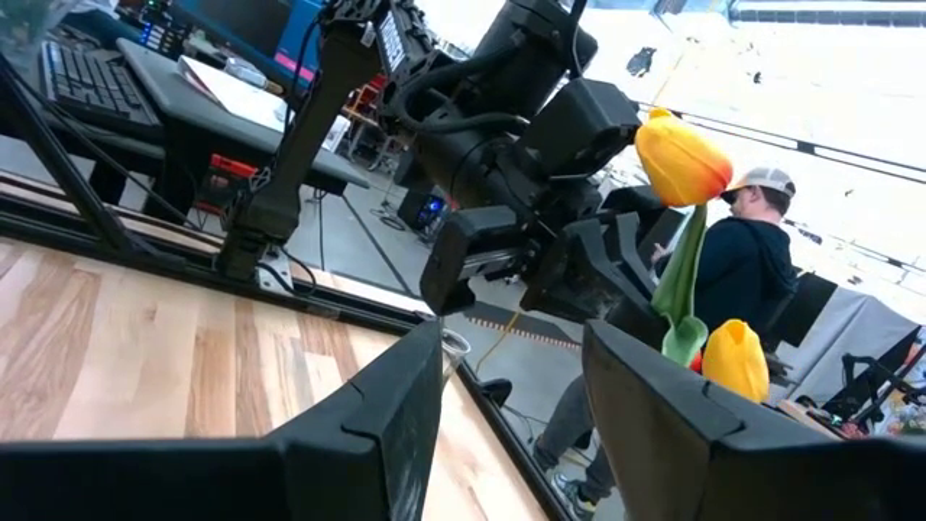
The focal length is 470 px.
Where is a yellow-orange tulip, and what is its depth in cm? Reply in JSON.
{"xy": [663, 145], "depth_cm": 22.0}
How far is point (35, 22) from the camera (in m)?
0.852
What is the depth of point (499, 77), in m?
0.294
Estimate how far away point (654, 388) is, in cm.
7.3
